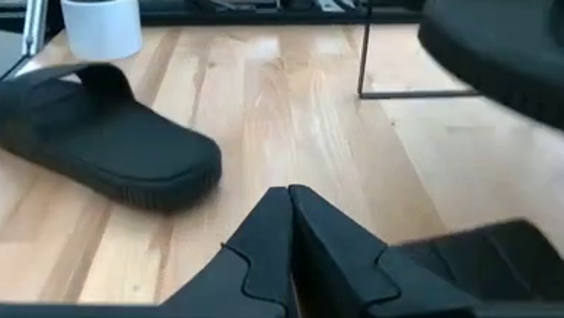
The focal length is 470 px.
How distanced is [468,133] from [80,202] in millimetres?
340

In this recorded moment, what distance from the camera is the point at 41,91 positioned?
0.406 m

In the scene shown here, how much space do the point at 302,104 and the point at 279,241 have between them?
0.414m

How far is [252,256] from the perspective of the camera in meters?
0.071

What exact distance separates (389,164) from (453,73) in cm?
24.1

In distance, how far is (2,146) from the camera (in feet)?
1.302

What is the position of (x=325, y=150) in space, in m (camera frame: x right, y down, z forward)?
(0.037, -0.007, 0.413)

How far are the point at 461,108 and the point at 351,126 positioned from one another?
4.66 inches

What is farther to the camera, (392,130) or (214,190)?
(392,130)

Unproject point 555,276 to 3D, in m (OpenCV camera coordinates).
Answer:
(0.120, 0.051, 0.222)

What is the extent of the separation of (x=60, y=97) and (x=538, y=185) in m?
0.409

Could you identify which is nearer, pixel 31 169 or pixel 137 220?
pixel 137 220

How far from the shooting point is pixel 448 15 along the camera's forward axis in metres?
0.166

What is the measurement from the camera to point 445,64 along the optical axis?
166 millimetres

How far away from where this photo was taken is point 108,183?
1.078ft

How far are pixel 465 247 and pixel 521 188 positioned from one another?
0.162 m

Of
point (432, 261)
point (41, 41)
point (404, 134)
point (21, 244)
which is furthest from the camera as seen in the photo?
point (41, 41)

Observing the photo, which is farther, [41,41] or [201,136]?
[41,41]

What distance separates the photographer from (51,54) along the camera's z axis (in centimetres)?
58.1

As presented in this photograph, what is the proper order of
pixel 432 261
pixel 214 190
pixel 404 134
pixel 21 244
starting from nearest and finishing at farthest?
pixel 432 261 → pixel 21 244 → pixel 214 190 → pixel 404 134

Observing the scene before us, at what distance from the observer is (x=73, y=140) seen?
0.363 m

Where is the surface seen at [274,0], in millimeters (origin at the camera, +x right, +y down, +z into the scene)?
(-12, -248, 725)

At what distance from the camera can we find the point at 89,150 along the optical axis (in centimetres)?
35.0
